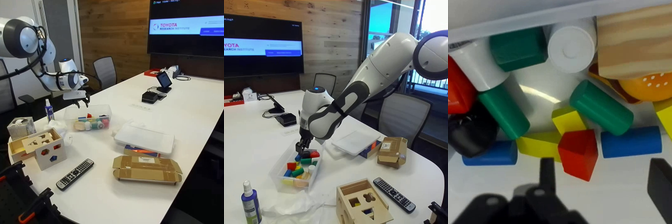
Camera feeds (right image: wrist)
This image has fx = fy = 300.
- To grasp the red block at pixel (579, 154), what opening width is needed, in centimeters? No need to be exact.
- around 4 centimeters
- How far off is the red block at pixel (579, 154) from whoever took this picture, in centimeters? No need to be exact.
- around 29 centimeters
